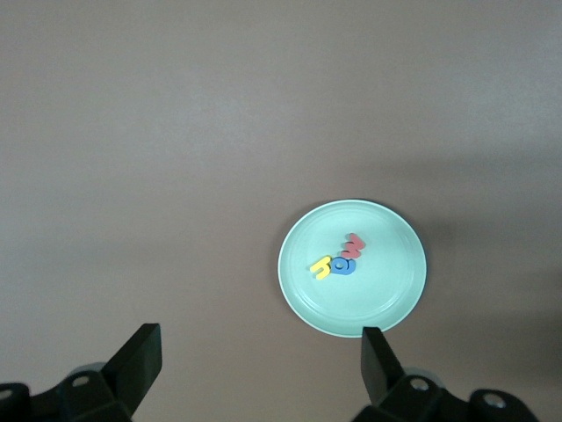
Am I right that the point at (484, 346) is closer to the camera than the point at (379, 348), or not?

no

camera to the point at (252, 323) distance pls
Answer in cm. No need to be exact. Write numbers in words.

fifty-three centimetres

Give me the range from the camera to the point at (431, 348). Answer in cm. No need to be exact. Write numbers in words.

fifty centimetres

